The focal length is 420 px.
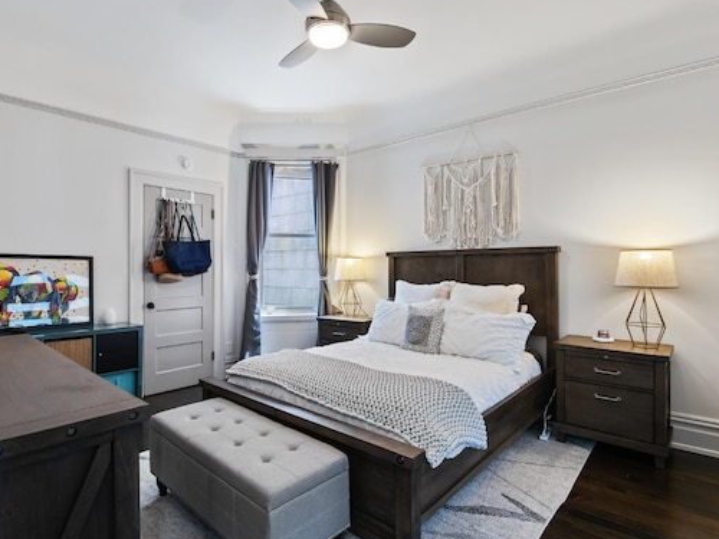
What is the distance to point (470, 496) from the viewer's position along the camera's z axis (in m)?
2.43

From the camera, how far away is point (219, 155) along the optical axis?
4777 millimetres

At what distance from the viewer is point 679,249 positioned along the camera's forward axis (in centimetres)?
316

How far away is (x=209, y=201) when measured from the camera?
15.3 ft

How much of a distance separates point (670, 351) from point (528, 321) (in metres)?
0.91

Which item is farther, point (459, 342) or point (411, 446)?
point (459, 342)

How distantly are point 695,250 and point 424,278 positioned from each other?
211 centimetres

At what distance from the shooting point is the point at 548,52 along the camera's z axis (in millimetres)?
3472

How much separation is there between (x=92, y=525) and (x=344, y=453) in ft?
4.03

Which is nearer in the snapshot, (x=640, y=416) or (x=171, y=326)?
(x=640, y=416)

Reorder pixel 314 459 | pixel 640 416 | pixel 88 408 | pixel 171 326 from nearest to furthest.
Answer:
pixel 88 408
pixel 314 459
pixel 640 416
pixel 171 326

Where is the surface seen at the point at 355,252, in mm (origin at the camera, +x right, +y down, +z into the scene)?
(-50, -206, 5080)

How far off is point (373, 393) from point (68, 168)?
3.38 m

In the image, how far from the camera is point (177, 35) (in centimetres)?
316

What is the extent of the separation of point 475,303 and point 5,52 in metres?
4.30

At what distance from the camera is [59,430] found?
877 millimetres

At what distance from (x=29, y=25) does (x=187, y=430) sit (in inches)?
124

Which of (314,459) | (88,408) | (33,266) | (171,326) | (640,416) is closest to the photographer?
(88,408)

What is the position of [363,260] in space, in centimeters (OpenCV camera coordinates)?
(3, -10, 485)

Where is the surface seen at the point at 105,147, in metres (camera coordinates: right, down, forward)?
(-2.38, -1.14, 3.86)

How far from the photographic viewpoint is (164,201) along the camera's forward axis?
4286 millimetres

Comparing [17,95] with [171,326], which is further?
[171,326]

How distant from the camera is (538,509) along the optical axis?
233cm
